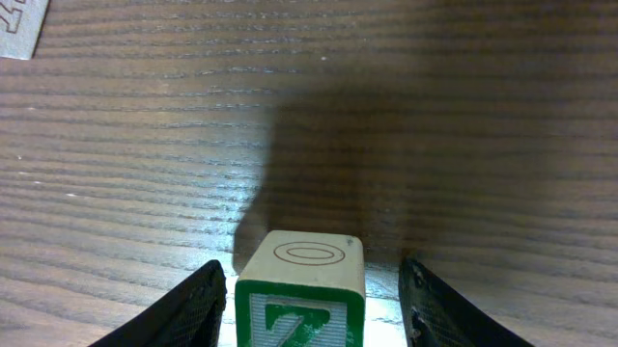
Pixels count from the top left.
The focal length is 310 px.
Which is the far one, point (297, 294) or point (425, 193)?
It would be point (425, 193).
How far into the scene is point (375, 50), counting from the camera?
That's 0.086 metres.
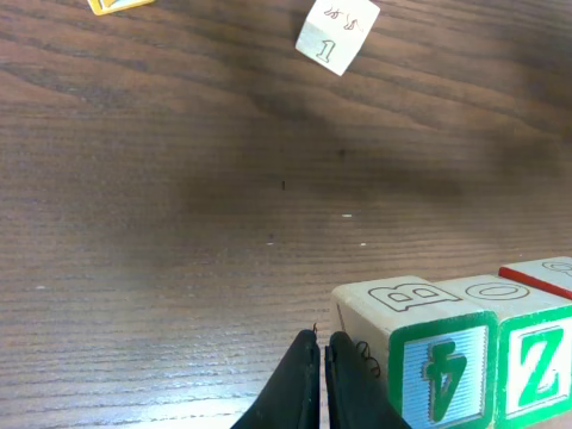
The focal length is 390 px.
Which is the far one, point (527, 243) or point (43, 334)?
It would be point (527, 243).
How far into the scene is point (353, 201), counting from the camera?
That's 0.210 metres.
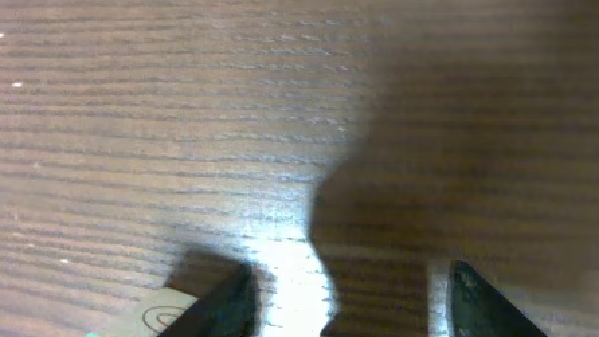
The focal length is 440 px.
Which is the far one, point (492, 246) or point (176, 136)?
It would be point (176, 136).
How far into the scene is point (58, 214), counting from the camera?
That's 0.147 metres.
